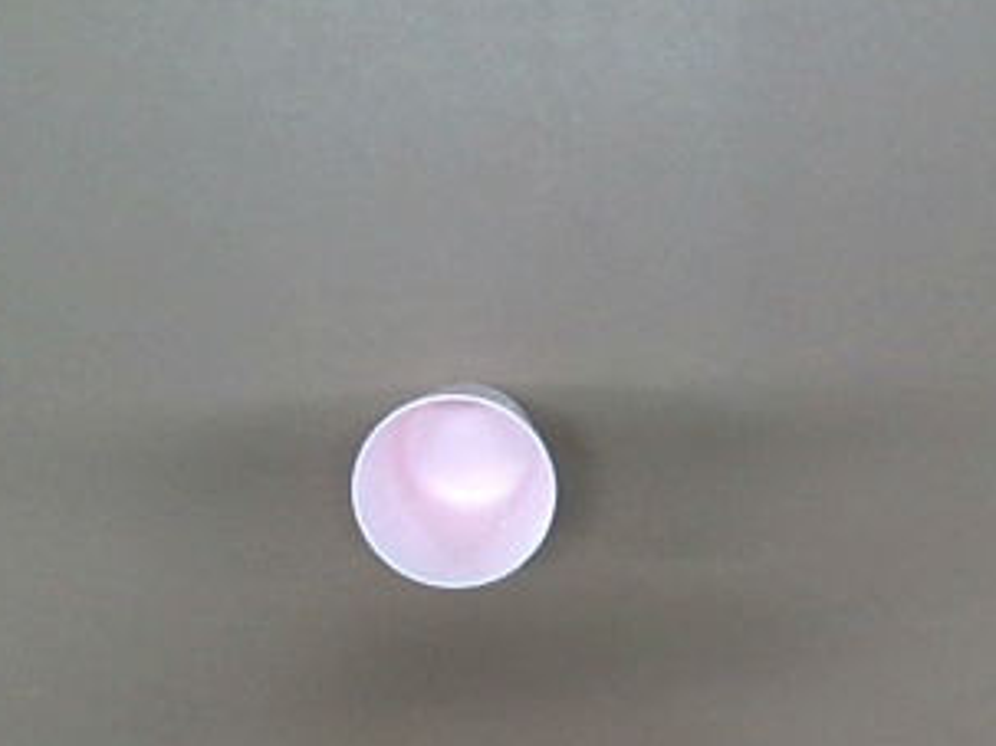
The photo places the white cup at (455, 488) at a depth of 21.9 in.
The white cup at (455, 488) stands 2.3 in high.
